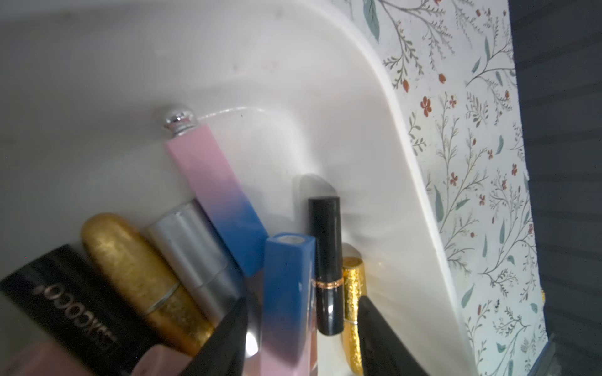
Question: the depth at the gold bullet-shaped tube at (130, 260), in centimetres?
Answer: Estimated at 8.1 cm.

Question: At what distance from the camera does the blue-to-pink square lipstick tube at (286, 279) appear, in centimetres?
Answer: 8.7 cm.

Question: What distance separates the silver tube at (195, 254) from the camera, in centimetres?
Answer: Maybe 8.9 cm.

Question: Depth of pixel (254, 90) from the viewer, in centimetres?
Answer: Depth: 10.4 cm.

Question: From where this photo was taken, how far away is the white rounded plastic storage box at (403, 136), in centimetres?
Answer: The depth is 8.3 cm.

